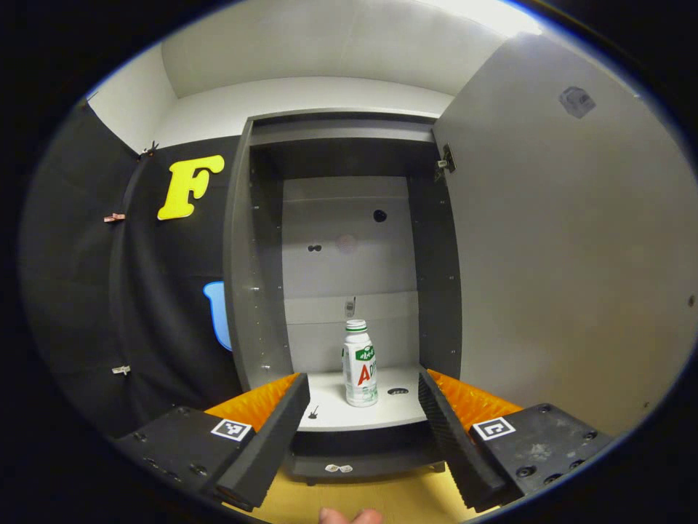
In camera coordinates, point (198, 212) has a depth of 72 cm.
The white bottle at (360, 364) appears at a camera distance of 38 cm.
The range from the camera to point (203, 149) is 75 cm.
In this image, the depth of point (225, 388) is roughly 66 cm.
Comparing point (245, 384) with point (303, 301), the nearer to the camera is point (245, 384).
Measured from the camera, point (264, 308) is 42 cm away.
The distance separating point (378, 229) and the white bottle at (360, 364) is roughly 40 cm.
